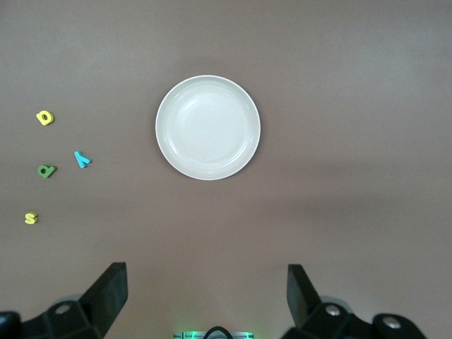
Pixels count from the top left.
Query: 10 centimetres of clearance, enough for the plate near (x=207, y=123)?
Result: No
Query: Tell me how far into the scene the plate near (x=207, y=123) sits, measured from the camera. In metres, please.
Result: That's 0.534 metres.
